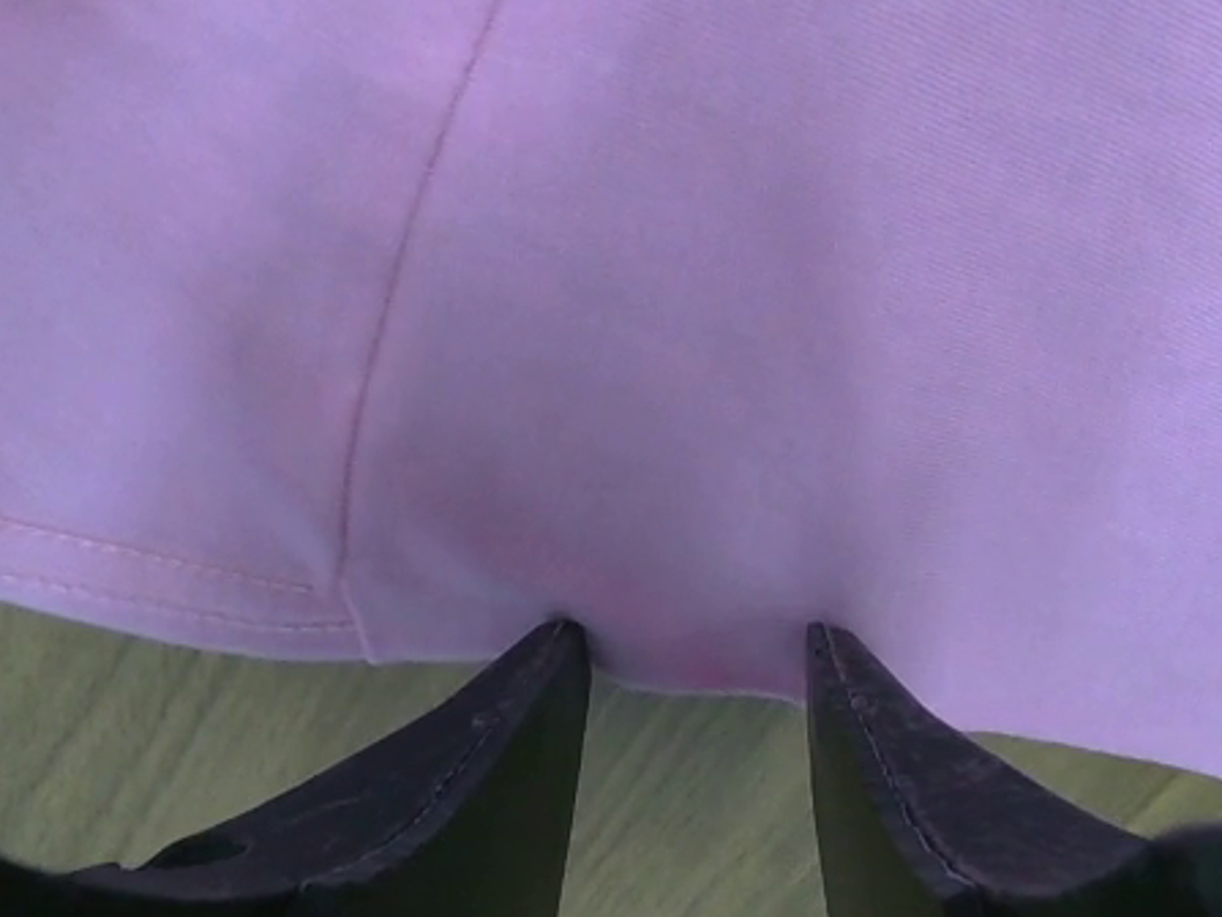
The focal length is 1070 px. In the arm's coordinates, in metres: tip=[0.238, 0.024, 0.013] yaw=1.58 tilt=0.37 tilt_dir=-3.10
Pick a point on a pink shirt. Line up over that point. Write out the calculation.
Pink shirt: at (1046, 274)
Spot straight below the gripper: (694, 640)
Error right in the image ≈ 0.042 m
Error up in the image ≈ 0.052 m
Image right, in the arm's axes = (cos(yaw), sin(yaw)) = (cos(1.58), sin(1.58)) = (-0.009, 1.000)
Image up, in the arm's axes = (-sin(yaw), cos(yaw)) = (-1.000, -0.009)
Move = error right × image right + error up × image up = 0.042 × (-0.009, 1.000) + 0.052 × (-1.000, -0.009) = (-0.052, 0.042) m
Goal = tip + move = (0.238, 0.024) + (-0.052, 0.042) = (0.186, 0.066) m
Length of the move = √((-0.052)² + 0.042²) = 0.067 m
Lined up before the move (within 0.02 m)? 0.067 ≥ 0.02, so no
